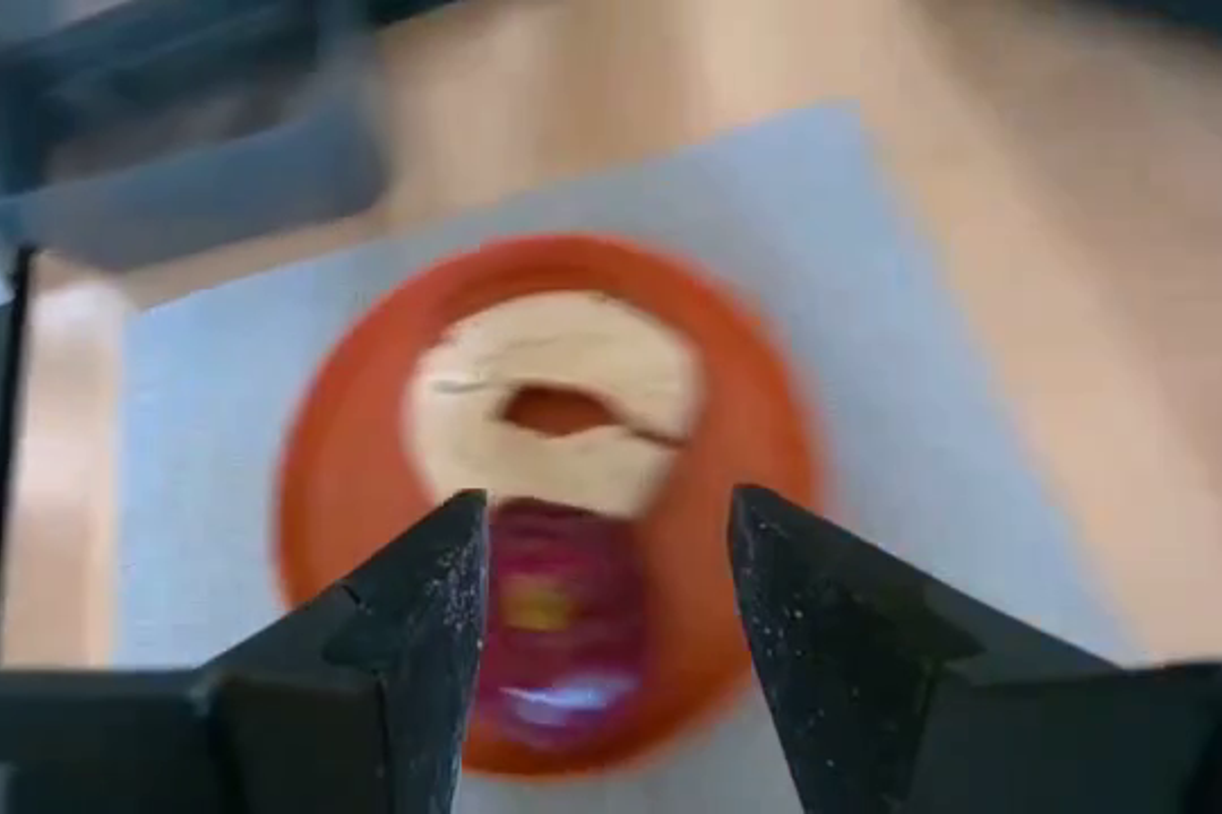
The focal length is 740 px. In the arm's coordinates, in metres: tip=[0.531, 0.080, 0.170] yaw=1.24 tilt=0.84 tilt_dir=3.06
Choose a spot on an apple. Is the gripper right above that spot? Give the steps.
Apple: pixel (562, 616)
Going straight down, the gripper lands at: (686, 652)
Error right in the picture ~ -0.027 m
Error up in the picture ~ 0.002 m
Picture right, in the arm's axes = (cos(yaw), sin(yaw)) = (cos(1.24), sin(1.24)) = (0.325, 0.946)
Picture up, in the arm's axes = (-sin(yaw), cos(yaw)) = (-0.946, 0.325)
Move = error right * picture right + error up * picture up = -0.027 * (0.325, 0.946) + 0.002 * (-0.946, 0.325) = (-0.011, -0.025) m
Target = tip + move = (0.531, 0.080) + (-0.011, -0.025) = (0.520, 0.055) m
Length of the move = sqrt((-0.011)**2 + (-0.025)**2) = 0.027 m
Lined up (within 0.02 m)? 0.027 >= 0.02, so no
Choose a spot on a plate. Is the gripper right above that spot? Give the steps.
Plate: pixel (333, 430)
Going straight down, the gripper lands at: (686, 652)
Error right in the picture ~ -0.133 m
Error up in the picture ~ 0.089 m
Picture right, in the arm's axes = (cos(yaw), sin(yaw)) = (cos(1.24), sin(1.24)) = (0.325, 0.946)
Picture up, in the arm's axes = (-sin(yaw), cos(yaw)) = (-0.946, 0.325)
Move = error right * picture right + error up * picture up = -0.133 * (0.325, 0.946) + 0.089 * (-0.946, 0.325) = (-0.127, -0.097) m
Target = tip + move = (0.531, 0.080) + (-0.127, -0.097) = (0.404, -0.017) m
Length of the move = sqrt((-0.127)**2 + (-0.097)**2) = 0.160 m
Lined up (within 0.02 m)? 0.160 >= 0.02, so no
